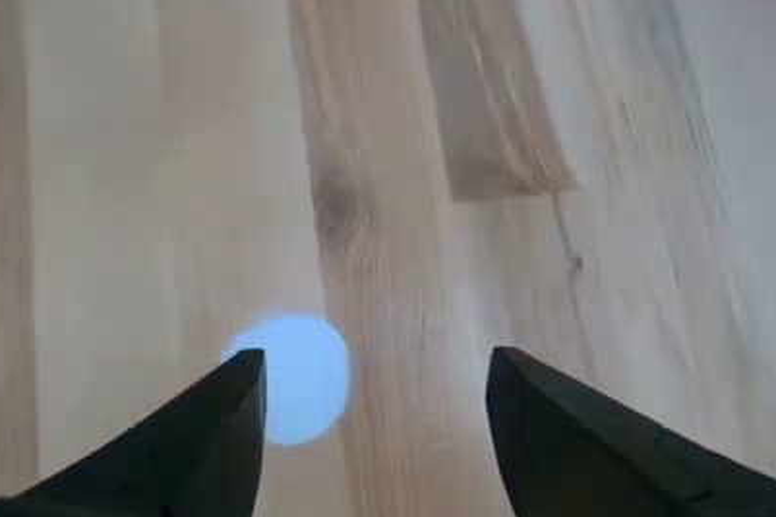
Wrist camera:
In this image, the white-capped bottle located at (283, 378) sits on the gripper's left.
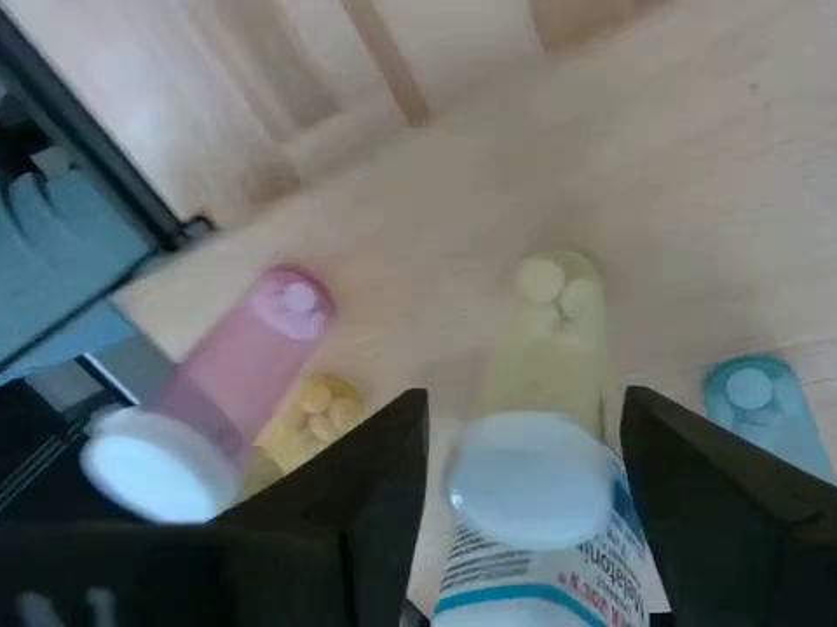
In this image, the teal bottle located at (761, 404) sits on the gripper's right.
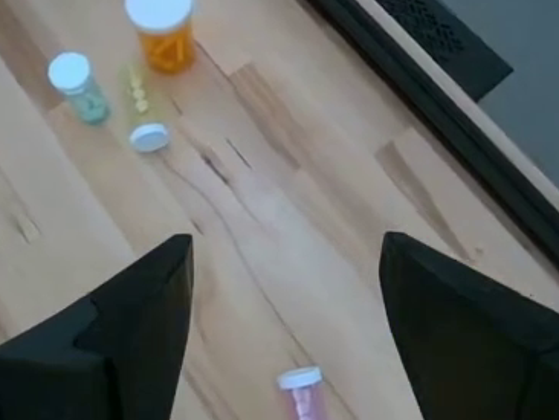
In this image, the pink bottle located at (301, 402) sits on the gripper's right.
